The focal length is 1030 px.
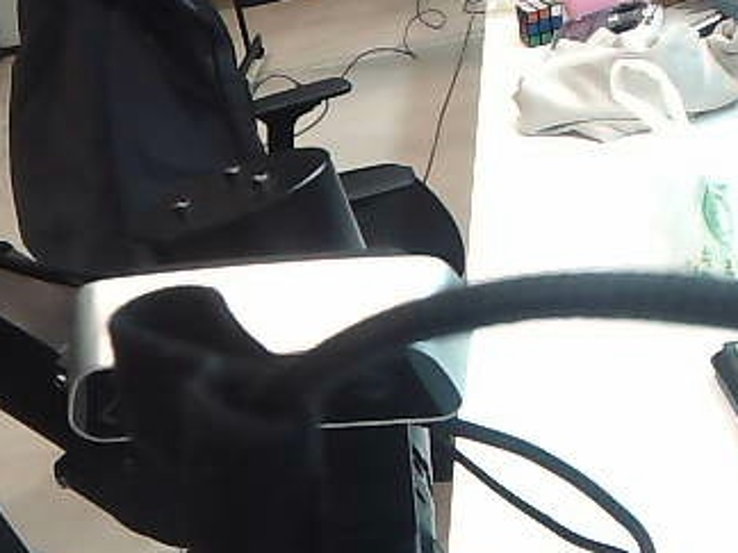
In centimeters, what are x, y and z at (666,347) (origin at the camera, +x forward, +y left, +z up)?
(87.0, -24.7, -5.9)

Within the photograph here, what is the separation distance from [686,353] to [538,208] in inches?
12.96

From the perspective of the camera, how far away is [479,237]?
3.658 ft

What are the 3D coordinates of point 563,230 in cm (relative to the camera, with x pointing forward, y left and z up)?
(109.3, -20.4, 4.8)

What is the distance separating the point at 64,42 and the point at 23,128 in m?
0.23

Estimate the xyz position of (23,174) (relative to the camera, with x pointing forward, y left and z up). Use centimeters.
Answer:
(176.0, 59.2, 17.6)

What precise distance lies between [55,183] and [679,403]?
3.881 ft

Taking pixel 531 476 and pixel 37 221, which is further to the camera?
pixel 37 221

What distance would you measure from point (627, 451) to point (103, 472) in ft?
1.65

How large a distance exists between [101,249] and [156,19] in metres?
0.37

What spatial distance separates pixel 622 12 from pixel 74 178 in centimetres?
87.3

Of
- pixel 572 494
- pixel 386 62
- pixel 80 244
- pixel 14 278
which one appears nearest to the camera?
pixel 14 278

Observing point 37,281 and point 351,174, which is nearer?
point 37,281

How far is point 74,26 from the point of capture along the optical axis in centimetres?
153.9

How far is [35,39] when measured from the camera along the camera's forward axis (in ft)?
5.33

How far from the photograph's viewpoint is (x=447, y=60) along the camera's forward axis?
13.227ft

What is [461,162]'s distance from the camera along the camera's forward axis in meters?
3.12

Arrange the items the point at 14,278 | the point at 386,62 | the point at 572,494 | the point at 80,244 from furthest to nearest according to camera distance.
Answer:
the point at 386,62 > the point at 80,244 > the point at 572,494 > the point at 14,278

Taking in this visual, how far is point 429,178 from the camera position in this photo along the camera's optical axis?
307.2 cm

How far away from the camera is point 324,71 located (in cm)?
421.1

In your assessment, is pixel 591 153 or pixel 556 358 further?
pixel 591 153

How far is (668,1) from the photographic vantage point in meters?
1.58

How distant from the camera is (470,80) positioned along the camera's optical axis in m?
3.78
